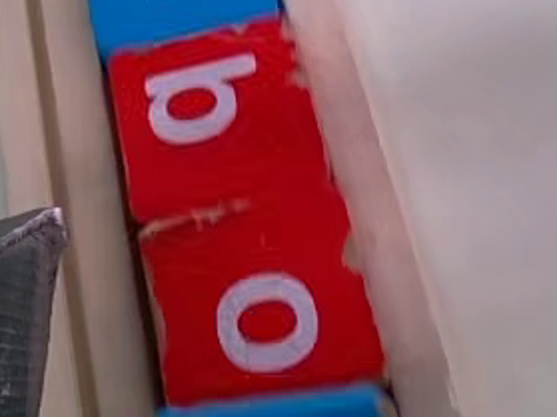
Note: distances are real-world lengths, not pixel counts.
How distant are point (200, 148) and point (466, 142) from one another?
0.045 meters

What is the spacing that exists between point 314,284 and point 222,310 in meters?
0.013

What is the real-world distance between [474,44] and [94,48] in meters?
0.066

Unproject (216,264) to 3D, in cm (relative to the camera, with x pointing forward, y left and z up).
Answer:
(11.4, 0.9, -0.8)

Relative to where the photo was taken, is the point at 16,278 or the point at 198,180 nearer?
the point at 16,278

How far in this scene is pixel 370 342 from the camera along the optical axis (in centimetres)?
10.9

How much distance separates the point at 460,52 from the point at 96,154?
0.065m

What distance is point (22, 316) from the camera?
0.279 feet

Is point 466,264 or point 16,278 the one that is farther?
point 466,264

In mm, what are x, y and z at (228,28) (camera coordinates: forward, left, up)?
(130, 8, 30)

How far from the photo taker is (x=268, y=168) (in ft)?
0.392

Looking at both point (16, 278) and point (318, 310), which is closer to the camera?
point (16, 278)

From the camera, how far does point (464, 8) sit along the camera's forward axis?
142mm

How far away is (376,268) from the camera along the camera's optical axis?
0.119 meters

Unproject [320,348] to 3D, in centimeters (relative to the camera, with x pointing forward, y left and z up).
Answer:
(10.9, -0.6, -1.9)

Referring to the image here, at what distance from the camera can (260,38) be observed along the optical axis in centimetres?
12.9

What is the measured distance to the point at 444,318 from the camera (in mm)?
122

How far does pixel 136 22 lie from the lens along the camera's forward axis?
0.432ft

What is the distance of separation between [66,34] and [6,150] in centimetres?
2.3

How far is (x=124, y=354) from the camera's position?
117 mm

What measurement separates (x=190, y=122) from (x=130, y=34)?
20 millimetres
